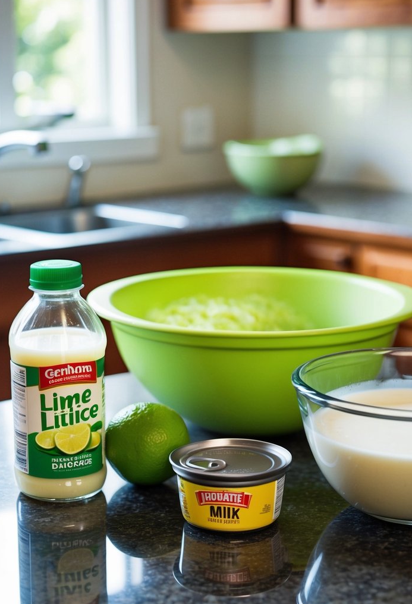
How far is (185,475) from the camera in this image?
30.9 inches

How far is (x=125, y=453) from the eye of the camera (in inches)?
34.9

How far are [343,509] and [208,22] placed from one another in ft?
8.22

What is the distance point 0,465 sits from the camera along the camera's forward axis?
37.7 inches

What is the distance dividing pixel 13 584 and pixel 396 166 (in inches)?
108

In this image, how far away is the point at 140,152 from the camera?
3273 millimetres

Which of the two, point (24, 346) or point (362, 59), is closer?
point (24, 346)

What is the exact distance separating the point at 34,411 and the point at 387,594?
0.34 metres

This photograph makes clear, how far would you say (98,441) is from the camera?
2.81ft

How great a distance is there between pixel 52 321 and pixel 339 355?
0.29 meters

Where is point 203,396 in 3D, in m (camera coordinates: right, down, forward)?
(0.00, 0.11, 1.02)

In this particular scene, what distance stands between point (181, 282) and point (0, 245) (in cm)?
106

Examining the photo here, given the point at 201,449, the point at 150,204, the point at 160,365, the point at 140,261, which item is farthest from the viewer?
the point at 150,204

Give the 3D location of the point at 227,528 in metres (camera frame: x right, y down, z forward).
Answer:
(0.02, 0.20, 0.79)

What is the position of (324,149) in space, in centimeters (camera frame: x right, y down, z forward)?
(45, -58, 345)

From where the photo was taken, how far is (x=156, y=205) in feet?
9.77

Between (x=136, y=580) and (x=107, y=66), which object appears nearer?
(x=136, y=580)

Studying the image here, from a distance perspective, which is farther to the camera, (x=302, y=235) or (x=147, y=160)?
(x=147, y=160)

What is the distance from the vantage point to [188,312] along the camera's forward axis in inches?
43.3

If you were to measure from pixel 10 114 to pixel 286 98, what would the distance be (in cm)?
112

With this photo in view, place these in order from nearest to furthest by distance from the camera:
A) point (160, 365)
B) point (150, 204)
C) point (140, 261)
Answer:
1. point (160, 365)
2. point (140, 261)
3. point (150, 204)

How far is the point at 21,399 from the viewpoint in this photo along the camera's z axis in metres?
0.82

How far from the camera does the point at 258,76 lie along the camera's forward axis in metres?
3.58
